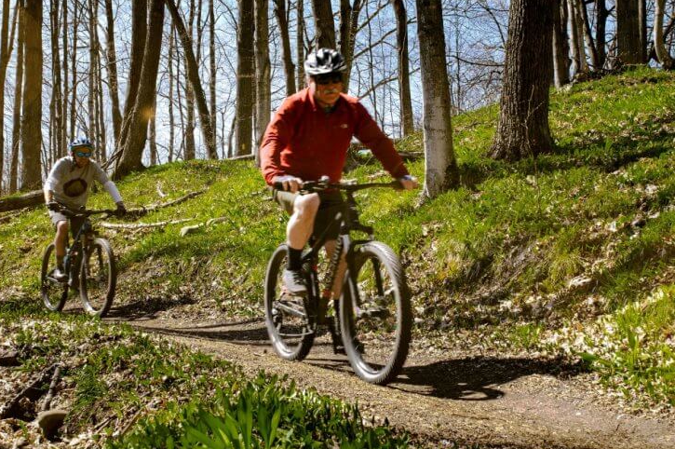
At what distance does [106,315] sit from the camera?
9.17 metres

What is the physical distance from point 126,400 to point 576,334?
3.92m

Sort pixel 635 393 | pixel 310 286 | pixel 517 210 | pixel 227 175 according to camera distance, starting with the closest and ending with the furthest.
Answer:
pixel 635 393, pixel 310 286, pixel 517 210, pixel 227 175

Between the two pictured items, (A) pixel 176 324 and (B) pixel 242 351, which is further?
(A) pixel 176 324

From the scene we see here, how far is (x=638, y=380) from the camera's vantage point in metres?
4.69

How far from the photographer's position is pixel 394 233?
28.0 feet

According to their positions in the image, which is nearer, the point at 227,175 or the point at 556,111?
the point at 556,111

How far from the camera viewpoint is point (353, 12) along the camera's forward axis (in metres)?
15.7

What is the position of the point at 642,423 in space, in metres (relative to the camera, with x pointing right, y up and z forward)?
(2.07, -1.35, 4.20)

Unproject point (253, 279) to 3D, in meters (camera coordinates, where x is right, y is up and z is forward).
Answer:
(-1.26, -0.84, 9.37)

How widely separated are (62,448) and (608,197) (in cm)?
591

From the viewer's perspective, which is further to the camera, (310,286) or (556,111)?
(556,111)

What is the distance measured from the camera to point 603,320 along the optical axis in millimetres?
5616

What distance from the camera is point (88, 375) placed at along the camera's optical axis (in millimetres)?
5087

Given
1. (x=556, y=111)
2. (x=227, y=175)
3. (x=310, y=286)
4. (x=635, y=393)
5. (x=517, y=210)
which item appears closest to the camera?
(x=635, y=393)

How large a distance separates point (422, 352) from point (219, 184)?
10539 mm

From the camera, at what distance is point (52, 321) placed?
6.99 meters

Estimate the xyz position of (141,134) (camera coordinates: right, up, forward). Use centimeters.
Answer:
(-585, 267, 1892)

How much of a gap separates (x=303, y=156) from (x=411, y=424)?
2705mm

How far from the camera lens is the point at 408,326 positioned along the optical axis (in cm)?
477

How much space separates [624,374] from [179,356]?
142 inches

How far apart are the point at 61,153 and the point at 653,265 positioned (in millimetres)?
25449

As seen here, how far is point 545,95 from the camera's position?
29.6 feet
